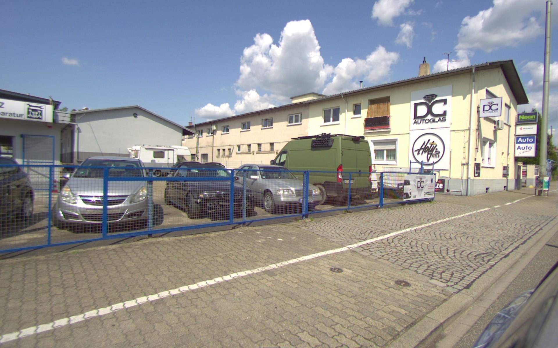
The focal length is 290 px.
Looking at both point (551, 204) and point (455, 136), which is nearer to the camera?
point (551, 204)

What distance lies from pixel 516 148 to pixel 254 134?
24000 mm

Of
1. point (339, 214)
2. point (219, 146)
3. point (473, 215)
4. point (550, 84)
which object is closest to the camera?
point (339, 214)

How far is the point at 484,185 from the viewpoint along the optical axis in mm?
17681

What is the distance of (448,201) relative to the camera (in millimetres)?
12860

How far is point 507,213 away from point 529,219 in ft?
3.94

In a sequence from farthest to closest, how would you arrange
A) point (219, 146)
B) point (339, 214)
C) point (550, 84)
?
point (219, 146)
point (550, 84)
point (339, 214)

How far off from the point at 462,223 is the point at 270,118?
28251 millimetres

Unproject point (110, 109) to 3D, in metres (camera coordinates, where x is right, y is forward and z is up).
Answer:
(-17.06, 29.95, 6.09)

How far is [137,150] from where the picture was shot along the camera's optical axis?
2545cm

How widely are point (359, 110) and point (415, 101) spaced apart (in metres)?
4.43

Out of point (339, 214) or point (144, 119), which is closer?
point (339, 214)

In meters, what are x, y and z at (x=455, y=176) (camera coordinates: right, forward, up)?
(10.89, 17.47, -0.35)

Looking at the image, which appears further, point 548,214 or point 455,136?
point 455,136

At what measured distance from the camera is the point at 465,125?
1709cm

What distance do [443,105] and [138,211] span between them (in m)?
18.6

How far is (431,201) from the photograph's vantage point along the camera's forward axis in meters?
13.0

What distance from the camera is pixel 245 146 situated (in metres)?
34.3

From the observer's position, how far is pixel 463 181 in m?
17.1

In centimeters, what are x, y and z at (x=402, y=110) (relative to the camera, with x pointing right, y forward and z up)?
(880, 2000, 403)

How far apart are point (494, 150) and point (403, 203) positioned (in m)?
12.8

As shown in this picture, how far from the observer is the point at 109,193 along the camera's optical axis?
15.3 ft

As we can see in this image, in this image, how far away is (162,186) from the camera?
5.16 metres
